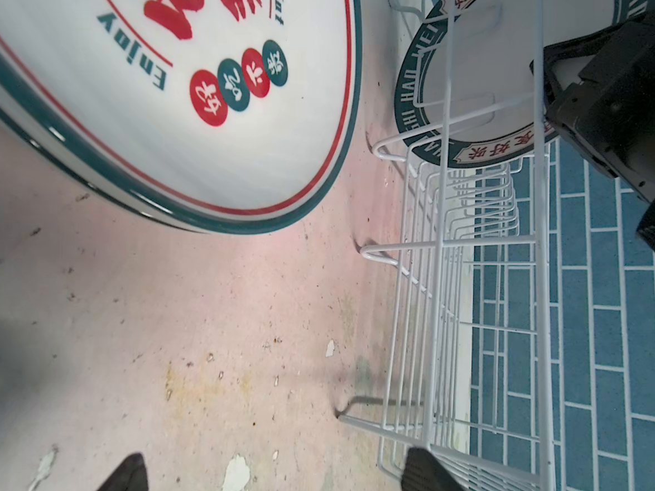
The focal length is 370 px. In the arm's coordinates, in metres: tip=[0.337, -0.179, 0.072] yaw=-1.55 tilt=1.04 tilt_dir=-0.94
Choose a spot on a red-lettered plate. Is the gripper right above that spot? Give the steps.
Red-lettered plate: at (160, 29)
Spot straight below the gripper: (123, 414)
Error right in the image ≈ -0.003 m
Error up in the image ≈ 0.119 m
Image right, in the arm's axes = (cos(yaw), sin(yaw)) = (cos(-1.55), sin(-1.55)) = (0.021, -1.000)
Image up, in the arm's axes = (-sin(yaw), cos(yaw)) = (1.000, 0.021)
Move = error right × image right + error up × image up = -0.003 × (0.021, -1.000) + 0.119 × (1.000, 0.021) = (0.119, 0.005) m
Goal = tip + move = (0.337, -0.179) + (0.119, 0.005) = (0.456, -0.174) m
Length of the move = √(0.119² + 0.005²) = 0.119 m
Lined up (within 0.02 m)? 0.119 ≥ 0.02, so no
